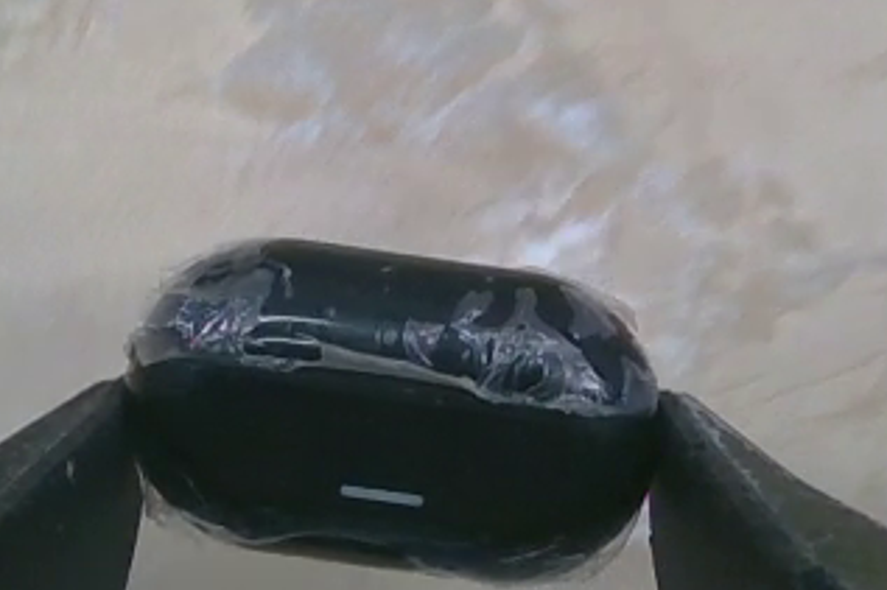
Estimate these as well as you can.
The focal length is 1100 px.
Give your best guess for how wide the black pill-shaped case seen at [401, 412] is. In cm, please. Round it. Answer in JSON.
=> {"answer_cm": 4}
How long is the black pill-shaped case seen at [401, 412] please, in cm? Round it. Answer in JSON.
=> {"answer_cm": 6}
